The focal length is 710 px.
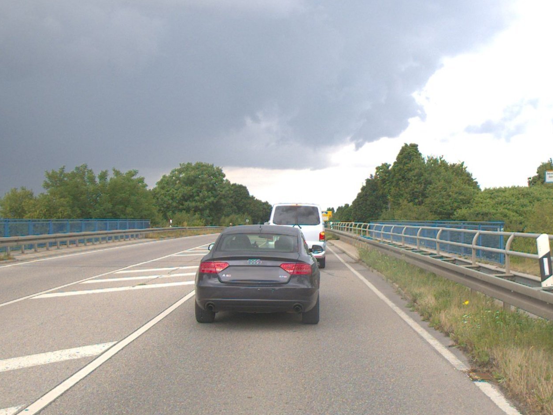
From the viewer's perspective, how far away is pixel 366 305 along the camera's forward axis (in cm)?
1254

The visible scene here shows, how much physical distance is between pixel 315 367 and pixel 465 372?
1.53 m

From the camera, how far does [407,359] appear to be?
790 centimetres

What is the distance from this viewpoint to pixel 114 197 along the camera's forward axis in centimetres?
5280

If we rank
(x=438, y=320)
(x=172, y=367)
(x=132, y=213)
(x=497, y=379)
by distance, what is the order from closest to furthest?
1. (x=497, y=379)
2. (x=172, y=367)
3. (x=438, y=320)
4. (x=132, y=213)

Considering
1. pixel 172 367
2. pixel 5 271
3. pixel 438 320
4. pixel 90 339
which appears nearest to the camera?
pixel 172 367

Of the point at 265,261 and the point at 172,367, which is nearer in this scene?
the point at 172,367

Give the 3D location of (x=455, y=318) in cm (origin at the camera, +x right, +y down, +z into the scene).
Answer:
(247, 145, 966)

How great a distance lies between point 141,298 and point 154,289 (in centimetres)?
187

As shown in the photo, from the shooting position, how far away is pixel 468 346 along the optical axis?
8280mm

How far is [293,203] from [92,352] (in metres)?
14.0

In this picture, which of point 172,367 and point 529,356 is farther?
point 172,367

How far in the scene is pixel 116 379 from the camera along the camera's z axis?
683 centimetres

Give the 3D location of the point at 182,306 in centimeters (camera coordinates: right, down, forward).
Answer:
(-163, 164, 1239)

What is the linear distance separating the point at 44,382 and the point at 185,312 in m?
4.94

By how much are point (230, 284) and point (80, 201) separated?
44377mm

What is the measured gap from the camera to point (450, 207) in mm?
52165

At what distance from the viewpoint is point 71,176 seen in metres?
53.8

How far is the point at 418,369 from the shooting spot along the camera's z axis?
23.8 feet

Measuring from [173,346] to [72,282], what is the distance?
9039 millimetres

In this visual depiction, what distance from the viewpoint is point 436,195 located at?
54.1 m

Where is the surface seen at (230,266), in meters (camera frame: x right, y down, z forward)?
(-0.62, 0.76, 9.63)

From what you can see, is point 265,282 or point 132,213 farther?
point 132,213
